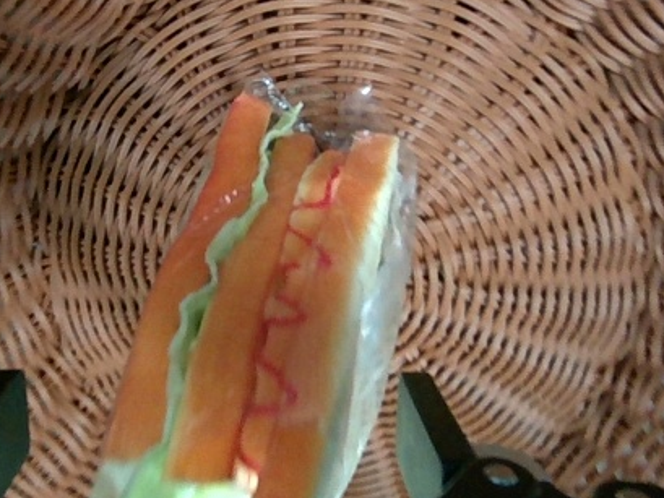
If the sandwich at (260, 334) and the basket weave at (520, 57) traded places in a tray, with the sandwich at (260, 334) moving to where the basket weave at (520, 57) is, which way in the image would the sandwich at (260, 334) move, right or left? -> right
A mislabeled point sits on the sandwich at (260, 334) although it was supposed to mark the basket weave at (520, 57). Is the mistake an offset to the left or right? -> left
